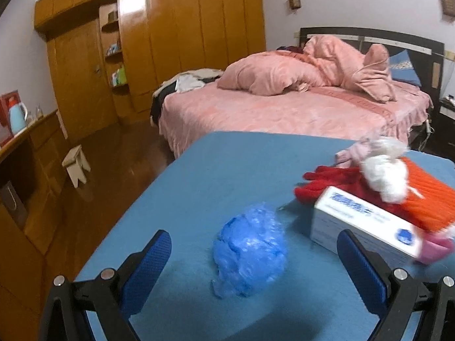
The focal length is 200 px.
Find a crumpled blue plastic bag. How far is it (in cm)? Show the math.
Location: (250, 250)
Edge pixels: (212, 251), (287, 251)
Size in the image = 287 - 212 = 75 px
Real size: about 6.5 cm
Depth = focal length * real size / size in the image = 200 * 6.5 / 75 = 17.3 cm
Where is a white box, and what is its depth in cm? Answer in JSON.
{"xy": [362, 227], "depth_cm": 14.3}
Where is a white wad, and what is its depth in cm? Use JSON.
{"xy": [385, 171], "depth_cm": 15.2}
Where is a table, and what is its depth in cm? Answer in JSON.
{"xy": [200, 175], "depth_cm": 32.0}
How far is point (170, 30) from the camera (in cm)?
205.5
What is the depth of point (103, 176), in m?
1.436
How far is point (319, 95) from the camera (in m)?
0.886
